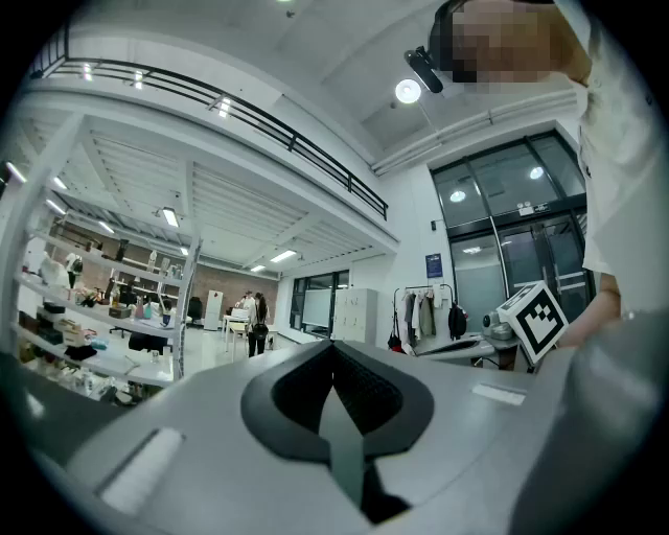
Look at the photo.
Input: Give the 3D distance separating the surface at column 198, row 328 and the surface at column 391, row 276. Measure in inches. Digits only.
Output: 266.3
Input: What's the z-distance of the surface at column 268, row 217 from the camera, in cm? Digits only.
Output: 280.0
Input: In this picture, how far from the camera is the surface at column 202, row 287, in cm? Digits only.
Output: 483.3
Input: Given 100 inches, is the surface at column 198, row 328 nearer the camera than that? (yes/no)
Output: no
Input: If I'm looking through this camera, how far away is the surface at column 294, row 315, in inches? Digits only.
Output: 244.7
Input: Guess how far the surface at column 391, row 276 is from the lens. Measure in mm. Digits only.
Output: 3385
